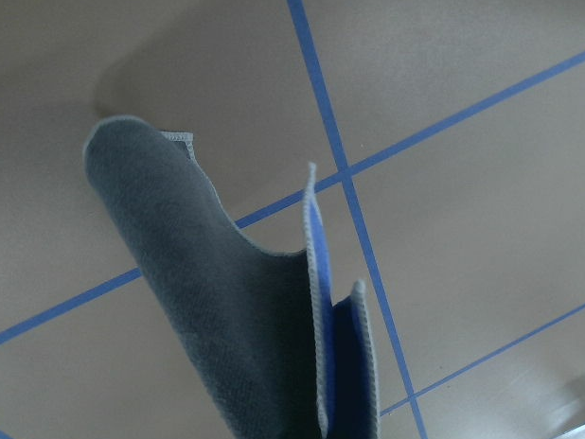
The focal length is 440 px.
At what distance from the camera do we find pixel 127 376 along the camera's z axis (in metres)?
0.427

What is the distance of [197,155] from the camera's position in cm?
33.5

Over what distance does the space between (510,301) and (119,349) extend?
47.8cm

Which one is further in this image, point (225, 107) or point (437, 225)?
point (437, 225)

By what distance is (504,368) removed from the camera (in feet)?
2.190

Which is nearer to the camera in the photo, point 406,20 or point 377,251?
point 406,20

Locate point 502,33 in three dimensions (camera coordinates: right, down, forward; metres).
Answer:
(0.175, -0.155, 0.367)

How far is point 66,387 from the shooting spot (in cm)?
40.9

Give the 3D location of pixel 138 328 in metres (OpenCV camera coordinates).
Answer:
(-0.141, 0.100, 0.402)

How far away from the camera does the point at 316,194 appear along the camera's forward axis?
390 mm

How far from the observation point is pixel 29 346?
1.226ft

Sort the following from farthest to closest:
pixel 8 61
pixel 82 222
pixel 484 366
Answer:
pixel 484 366 → pixel 82 222 → pixel 8 61

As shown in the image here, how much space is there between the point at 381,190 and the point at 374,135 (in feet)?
0.187

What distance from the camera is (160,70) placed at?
296mm

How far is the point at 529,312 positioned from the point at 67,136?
1.972ft

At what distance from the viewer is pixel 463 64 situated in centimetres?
37.0

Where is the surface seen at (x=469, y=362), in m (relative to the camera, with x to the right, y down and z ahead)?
(0.252, 0.204, 0.624)

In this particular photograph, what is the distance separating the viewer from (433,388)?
0.628 meters

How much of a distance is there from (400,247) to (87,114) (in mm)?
315

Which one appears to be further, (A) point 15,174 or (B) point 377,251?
(B) point 377,251

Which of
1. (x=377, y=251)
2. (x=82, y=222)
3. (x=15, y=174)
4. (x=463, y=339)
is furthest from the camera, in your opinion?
(x=463, y=339)

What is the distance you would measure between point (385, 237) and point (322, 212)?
0.084 m

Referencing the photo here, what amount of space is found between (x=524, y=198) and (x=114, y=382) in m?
0.468
